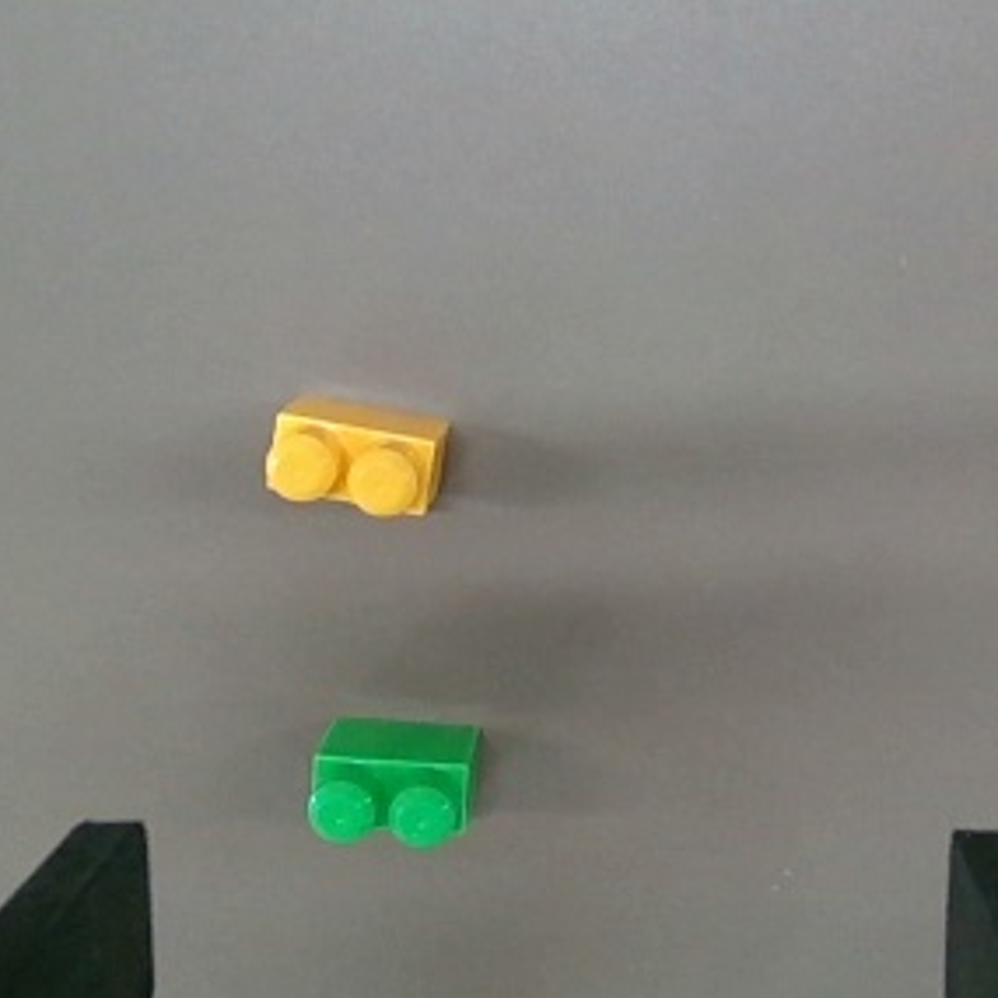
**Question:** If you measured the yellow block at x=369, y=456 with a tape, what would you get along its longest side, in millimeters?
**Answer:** 63

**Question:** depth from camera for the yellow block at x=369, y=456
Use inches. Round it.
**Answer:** 20

